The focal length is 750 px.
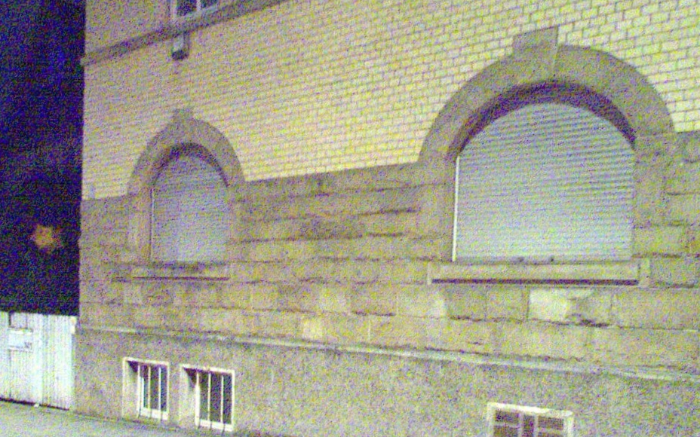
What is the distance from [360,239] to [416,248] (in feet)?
2.25

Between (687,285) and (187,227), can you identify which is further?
(187,227)

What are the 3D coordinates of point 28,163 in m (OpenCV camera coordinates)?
(-16.83, -2.85, 38.87)

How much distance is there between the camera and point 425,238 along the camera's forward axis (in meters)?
7.18

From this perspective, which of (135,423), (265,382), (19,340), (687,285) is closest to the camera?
(687,285)

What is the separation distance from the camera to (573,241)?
6.58 meters

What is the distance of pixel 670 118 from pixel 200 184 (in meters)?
5.62

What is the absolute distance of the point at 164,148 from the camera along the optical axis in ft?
31.9

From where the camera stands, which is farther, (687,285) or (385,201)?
(385,201)

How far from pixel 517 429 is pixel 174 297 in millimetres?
4764

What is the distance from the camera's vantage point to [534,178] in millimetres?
6875

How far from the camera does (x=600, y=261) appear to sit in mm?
6162

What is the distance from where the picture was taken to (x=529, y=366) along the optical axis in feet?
20.9

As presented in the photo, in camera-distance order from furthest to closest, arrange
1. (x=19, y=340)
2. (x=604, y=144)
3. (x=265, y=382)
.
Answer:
1. (x=19, y=340)
2. (x=265, y=382)
3. (x=604, y=144)

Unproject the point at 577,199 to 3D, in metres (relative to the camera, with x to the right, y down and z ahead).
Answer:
(1.91, -0.15, 6.59)

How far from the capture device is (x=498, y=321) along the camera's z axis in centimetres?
668

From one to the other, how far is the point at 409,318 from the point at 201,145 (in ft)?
11.8

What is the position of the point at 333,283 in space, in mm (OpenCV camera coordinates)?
(-187, 663, 7856)

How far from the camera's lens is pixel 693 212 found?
5842 millimetres

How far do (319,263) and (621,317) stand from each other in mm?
3125

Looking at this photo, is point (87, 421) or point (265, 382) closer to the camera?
point (265, 382)

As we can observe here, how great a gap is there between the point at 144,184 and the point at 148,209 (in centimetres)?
35

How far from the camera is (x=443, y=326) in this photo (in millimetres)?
6968
